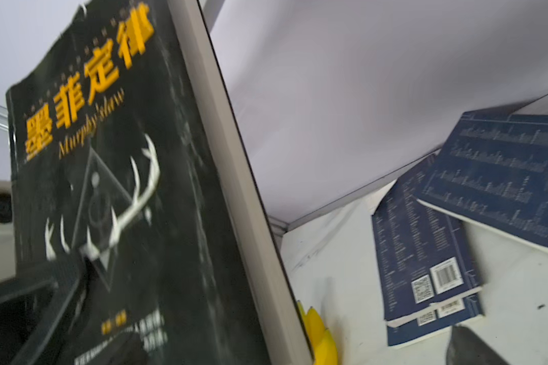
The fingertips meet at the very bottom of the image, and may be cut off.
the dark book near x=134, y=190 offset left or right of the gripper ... Left 6.8 cm.
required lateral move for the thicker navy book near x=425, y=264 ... Right.
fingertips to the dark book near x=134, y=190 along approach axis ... 6.8 cm.
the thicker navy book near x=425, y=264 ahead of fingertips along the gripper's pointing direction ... 24.8 cm.
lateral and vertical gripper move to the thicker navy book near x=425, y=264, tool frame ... Right 16.7 cm, down 21.3 cm.
